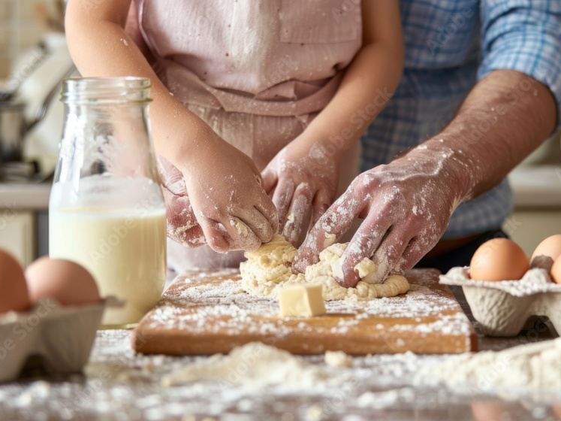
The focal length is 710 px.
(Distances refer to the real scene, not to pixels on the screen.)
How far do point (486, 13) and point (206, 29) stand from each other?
1.68 ft

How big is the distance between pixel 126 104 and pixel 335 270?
317mm

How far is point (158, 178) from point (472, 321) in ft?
1.30

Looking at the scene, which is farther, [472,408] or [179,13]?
[179,13]

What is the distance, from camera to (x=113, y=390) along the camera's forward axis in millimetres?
586

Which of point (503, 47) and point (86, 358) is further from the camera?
point (503, 47)

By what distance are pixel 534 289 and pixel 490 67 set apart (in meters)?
0.57

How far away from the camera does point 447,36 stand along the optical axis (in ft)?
4.09

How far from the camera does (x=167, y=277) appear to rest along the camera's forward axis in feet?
3.96

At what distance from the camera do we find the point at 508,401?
0.55 meters

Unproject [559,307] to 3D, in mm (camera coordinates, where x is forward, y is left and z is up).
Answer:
(712, -280, -97)

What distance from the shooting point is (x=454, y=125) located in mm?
1061

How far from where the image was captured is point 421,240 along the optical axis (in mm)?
899

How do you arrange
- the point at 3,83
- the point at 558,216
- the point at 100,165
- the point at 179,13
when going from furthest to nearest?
the point at 3,83 → the point at 558,216 → the point at 179,13 → the point at 100,165

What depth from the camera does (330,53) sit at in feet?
3.50

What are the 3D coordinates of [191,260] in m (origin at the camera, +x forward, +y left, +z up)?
(1.14, 0.14, -0.08)

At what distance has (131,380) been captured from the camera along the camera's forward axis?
0.62 m

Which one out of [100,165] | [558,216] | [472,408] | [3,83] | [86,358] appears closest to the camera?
[472,408]

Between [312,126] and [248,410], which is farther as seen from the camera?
[312,126]

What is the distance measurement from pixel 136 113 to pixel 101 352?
256mm

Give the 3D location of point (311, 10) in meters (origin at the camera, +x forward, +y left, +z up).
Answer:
(1.05, -0.05, 0.29)

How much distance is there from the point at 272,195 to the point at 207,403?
483 mm

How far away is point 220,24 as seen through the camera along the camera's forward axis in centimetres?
102
